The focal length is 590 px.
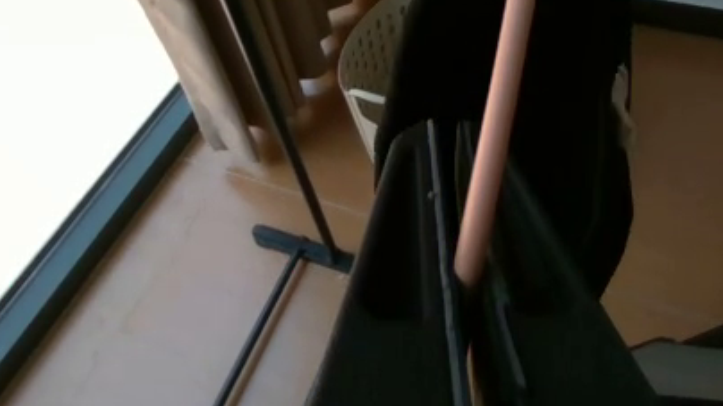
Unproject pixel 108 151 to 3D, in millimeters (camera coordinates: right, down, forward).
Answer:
(-660, -139, 1565)

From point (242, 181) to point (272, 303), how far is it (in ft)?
1.14

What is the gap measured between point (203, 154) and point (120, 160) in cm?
19.9

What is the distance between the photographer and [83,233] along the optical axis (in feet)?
4.53

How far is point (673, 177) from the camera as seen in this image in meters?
1.23

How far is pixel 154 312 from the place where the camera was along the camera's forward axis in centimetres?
127.7

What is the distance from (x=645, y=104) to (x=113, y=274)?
130.5cm

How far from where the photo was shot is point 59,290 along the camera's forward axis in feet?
4.31

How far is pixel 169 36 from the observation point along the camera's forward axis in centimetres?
112.1

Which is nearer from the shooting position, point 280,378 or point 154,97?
point 280,378

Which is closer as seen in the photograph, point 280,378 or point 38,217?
point 280,378

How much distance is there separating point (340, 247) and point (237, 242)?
0.790 ft

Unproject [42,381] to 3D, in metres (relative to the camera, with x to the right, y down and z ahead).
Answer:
(-0.639, 0.358, 1.234)

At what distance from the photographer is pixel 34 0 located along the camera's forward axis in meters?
1.31

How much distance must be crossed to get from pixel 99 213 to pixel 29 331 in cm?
28.8

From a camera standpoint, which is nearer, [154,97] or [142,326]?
[142,326]

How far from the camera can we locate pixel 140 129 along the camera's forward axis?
5.027ft

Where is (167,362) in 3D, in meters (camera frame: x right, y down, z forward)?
(-0.384, 0.315, 1.207)

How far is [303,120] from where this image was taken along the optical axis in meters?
1.51

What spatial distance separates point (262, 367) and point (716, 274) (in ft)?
2.99

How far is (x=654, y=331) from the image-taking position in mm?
1067
